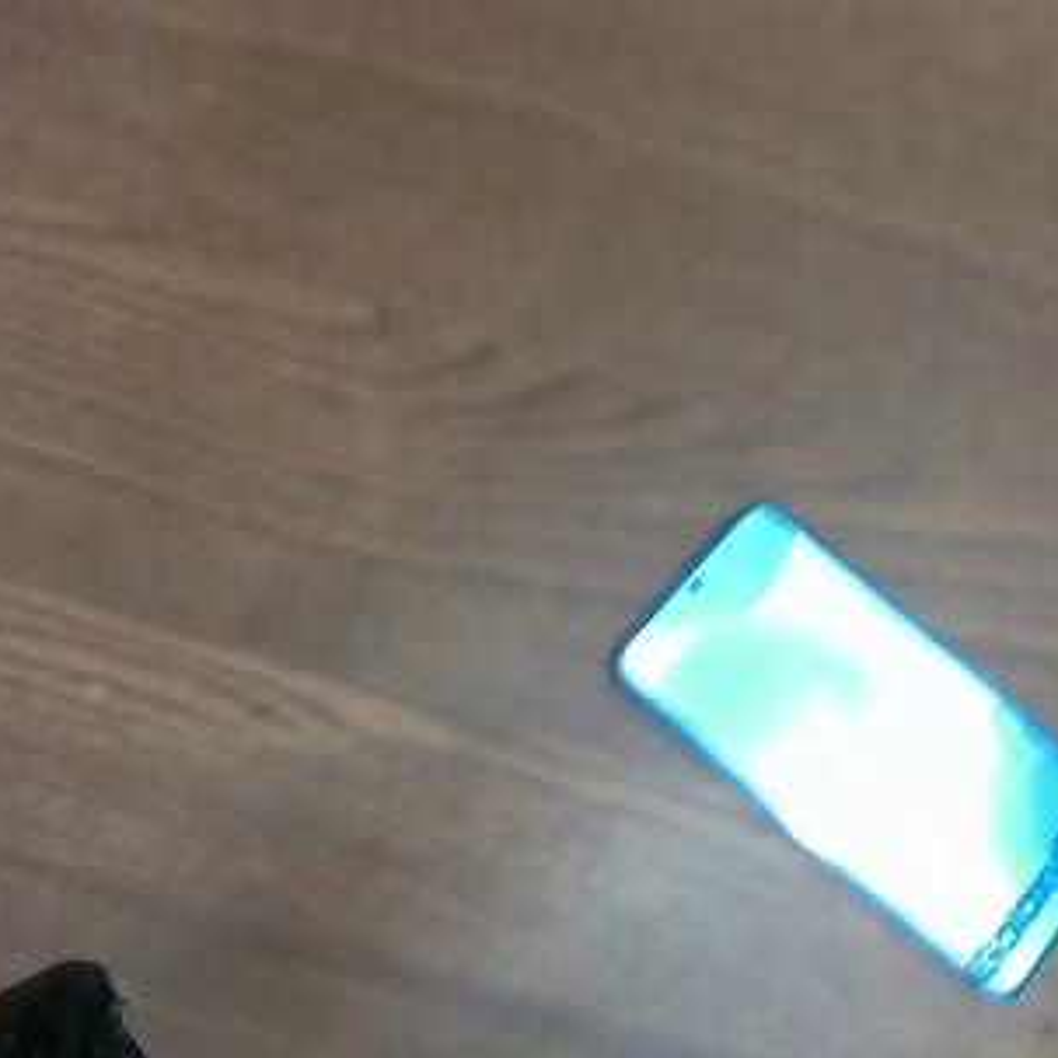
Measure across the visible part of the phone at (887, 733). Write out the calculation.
Real size ~ 7.8 cm
Opposite edges: (798, 841), (954, 653)
Apparent size = sqrt((954 - 798)**2 + (841 - 653)**2) = 244 px
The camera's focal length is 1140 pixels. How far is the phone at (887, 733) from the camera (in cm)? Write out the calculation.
Depth = focal length * real size / apparent size = 1140 * 7.8 / 244 = 36.4 cm
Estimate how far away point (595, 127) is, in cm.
40.4
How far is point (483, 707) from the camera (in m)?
0.345
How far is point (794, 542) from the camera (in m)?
0.361
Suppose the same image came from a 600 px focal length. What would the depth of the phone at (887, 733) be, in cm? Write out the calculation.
Depth = focal length * real size / apparent size = 600 * 7.8 / 244 = 19.2 cm
